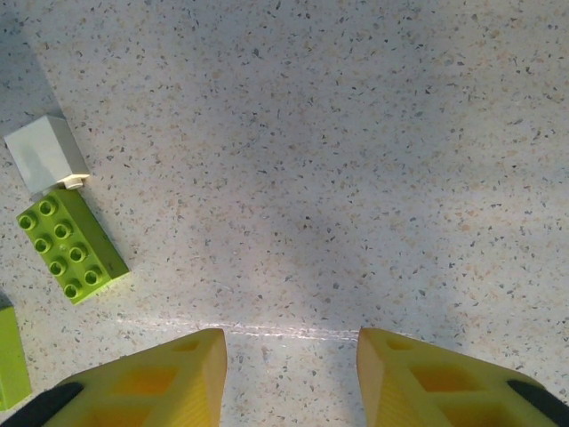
Would the green lego at (x=80, y=255) be in the half of this photo touching the neighbouring image if the neighbour went on the left?
yes
For someone being photographed and looking back at this camera, is the white lego at (x=44, y=150) on their right or left?
right
